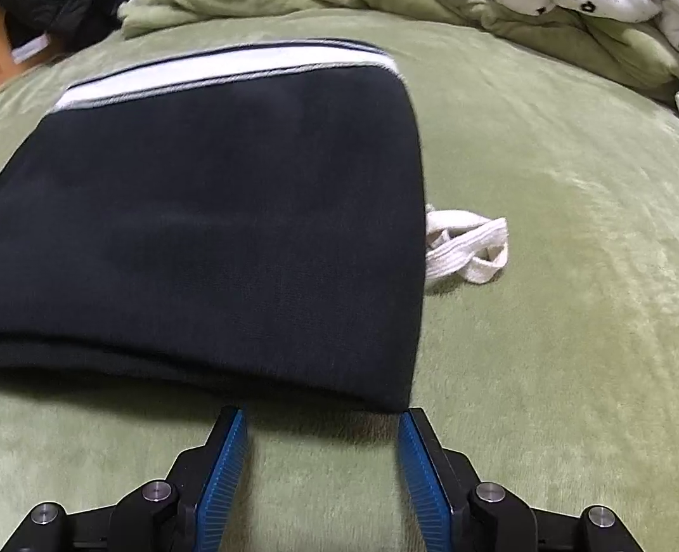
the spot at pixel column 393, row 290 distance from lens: 13 centimetres
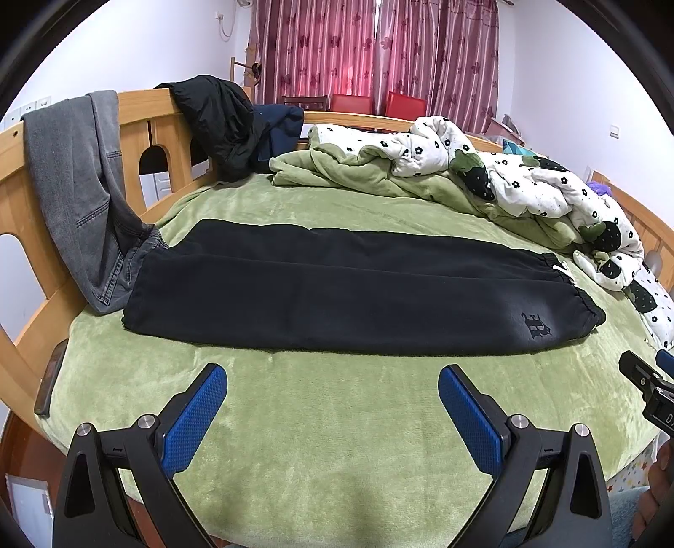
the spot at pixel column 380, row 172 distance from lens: 78 centimetres
